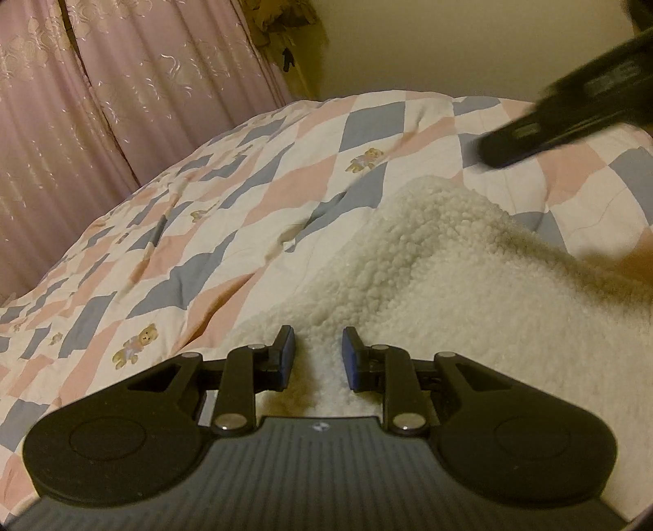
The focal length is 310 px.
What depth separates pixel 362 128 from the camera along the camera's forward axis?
586 millimetres

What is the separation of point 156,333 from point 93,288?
1.106 feet

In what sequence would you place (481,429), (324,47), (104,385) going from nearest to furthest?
(481,429)
(104,385)
(324,47)

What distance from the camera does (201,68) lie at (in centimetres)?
148.3

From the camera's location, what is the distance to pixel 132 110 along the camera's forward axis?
132.1cm

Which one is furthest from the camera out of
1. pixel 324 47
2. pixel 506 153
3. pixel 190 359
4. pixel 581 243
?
pixel 324 47

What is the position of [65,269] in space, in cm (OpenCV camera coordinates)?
(-84.5, 3.0, 74.3)

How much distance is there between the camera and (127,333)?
352 mm

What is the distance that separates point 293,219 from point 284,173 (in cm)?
17.0

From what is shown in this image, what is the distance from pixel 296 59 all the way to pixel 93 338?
202.5cm

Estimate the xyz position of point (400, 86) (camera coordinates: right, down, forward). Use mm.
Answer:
(489, -1067, 1599)

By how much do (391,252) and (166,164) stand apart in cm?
177.3

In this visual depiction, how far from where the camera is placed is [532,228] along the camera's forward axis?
10.37 inches

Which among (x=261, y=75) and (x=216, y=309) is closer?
(x=216, y=309)

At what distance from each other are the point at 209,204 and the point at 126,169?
4.056 feet

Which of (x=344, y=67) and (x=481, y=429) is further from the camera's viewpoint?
(x=344, y=67)

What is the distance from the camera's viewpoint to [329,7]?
145.4 cm

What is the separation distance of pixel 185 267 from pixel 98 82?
5.113 feet

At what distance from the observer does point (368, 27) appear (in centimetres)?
141.0

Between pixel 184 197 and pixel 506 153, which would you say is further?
pixel 184 197

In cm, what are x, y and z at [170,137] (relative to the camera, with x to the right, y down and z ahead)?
(-87.7, -72.6, 152.7)

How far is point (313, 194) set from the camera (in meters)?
0.496

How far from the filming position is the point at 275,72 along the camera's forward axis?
1.759 meters
